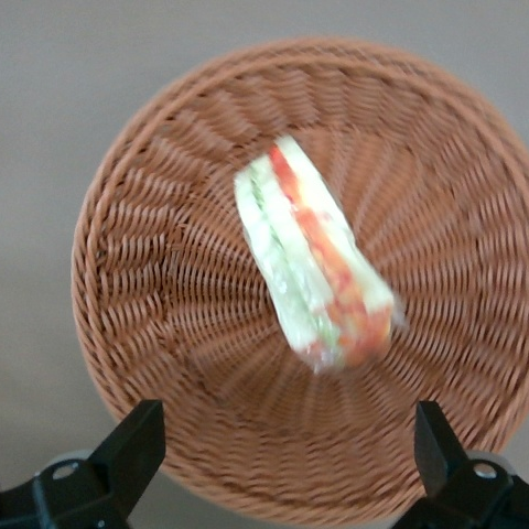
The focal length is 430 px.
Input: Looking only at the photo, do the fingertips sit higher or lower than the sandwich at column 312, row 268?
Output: lower
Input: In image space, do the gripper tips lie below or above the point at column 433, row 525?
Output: above
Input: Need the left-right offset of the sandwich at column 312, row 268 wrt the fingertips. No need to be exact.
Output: right by 7 millimeters
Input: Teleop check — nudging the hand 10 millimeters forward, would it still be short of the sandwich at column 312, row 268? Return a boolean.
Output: true
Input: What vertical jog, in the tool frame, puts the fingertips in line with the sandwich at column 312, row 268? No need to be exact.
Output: up by 49 millimeters
